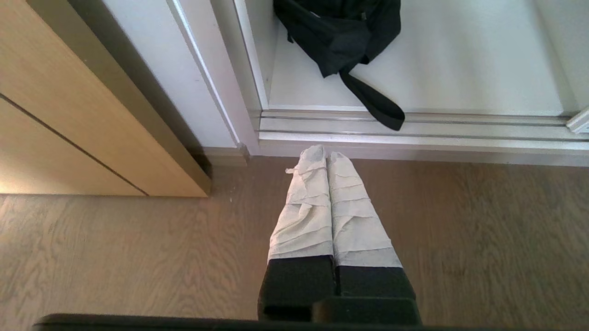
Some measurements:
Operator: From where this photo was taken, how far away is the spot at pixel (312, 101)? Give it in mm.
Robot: About 764 millimeters
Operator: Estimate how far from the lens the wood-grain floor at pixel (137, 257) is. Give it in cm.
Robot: About 69.3 centimeters
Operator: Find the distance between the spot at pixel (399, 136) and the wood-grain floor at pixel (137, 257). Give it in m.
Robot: About 0.689 meters
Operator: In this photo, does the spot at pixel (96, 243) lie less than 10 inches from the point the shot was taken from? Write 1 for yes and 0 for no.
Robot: 0
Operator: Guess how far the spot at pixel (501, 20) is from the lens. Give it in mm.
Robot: About 840 millimeters
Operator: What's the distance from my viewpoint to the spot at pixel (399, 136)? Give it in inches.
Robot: About 28.8 inches
